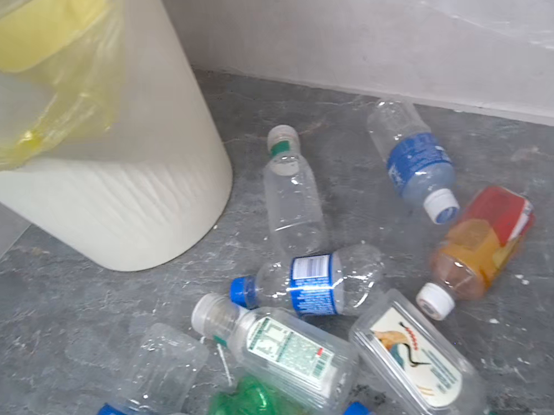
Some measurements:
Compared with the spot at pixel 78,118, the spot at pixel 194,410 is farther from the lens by 5.5 centimeters.
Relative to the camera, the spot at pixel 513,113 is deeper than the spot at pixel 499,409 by 17.5 centimeters.
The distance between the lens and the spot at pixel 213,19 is 64.4 centimeters.
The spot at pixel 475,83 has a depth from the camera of 48.2 centimeters.
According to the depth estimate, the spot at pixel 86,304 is 47.8 centimeters from the camera.
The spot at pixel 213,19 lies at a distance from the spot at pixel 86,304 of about 44.4 centimeters.
